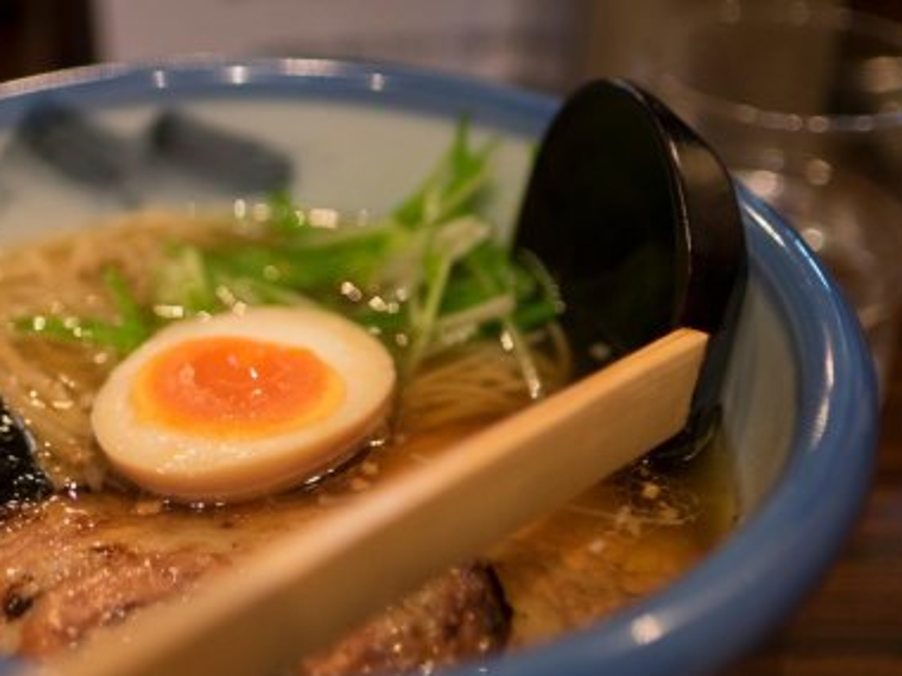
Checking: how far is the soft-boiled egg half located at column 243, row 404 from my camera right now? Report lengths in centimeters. I'd estimate 38.8 centimeters.
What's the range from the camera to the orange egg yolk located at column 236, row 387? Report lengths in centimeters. About 39.2 centimeters.
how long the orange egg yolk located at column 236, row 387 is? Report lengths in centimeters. Best guess, 4.0 centimeters.
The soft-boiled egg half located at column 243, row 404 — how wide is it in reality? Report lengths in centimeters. I'd put it at 3.5 centimeters.
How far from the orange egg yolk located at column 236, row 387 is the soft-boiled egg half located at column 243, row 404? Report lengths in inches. About 0.2 inches, straight-line.
